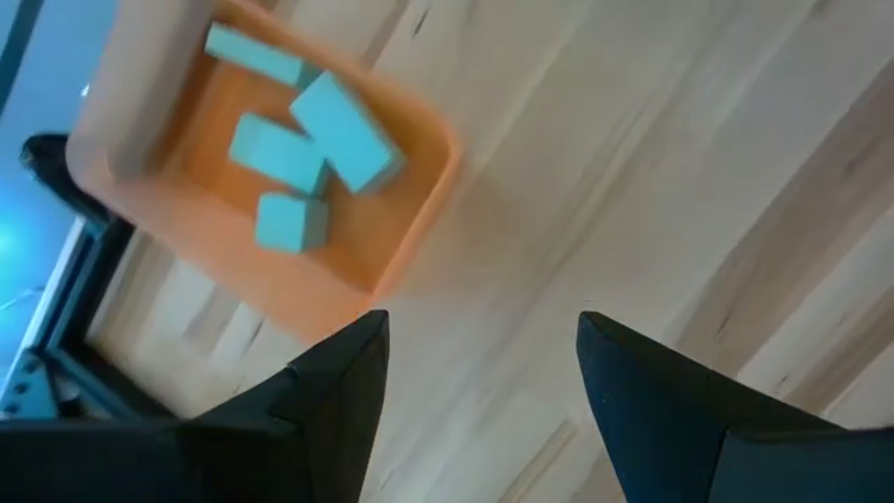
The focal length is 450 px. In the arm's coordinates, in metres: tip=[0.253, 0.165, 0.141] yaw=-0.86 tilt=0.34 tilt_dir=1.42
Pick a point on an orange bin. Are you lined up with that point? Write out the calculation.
Orange bin: at (267, 183)
Spot straight below the gripper: (530, 264)
Error right in the image: about -0.166 m
Error up in the image: about 0.049 m
Image right, in the arm's axes = (cos(yaw), sin(yaw)) = (cos(-0.86), sin(-0.86)) = (0.652, -0.758)
Image up, in the arm's axes = (-sin(yaw), cos(yaw)) = (0.758, 0.652)
Move = error right * image right + error up * image up = -0.166 * (0.652, -0.758) + 0.049 * (0.758, 0.652) = (-0.071, 0.158) m
New position = tip + move = (0.253, 0.165) + (-0.071, 0.158) = (0.182, 0.323) m
Distance to move = sqrt((-0.071)^2 + 0.158^2) = 0.173 m
Lined up (within 0.02 m)? 0.173 >= 0.02, so no
